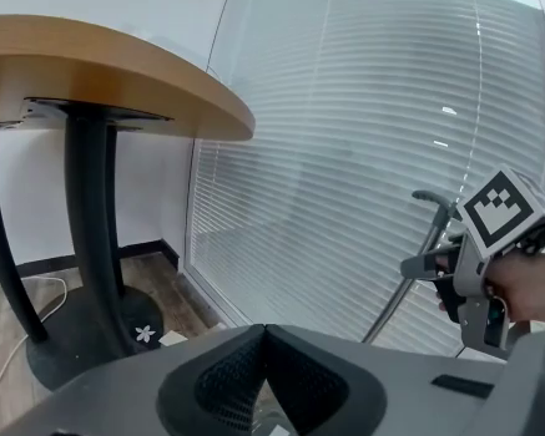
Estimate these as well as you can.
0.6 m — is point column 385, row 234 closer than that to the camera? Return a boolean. True
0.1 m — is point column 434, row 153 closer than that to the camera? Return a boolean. False
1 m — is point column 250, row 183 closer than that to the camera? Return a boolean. True
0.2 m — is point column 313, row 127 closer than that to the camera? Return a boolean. False
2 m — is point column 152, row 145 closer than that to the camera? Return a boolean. True
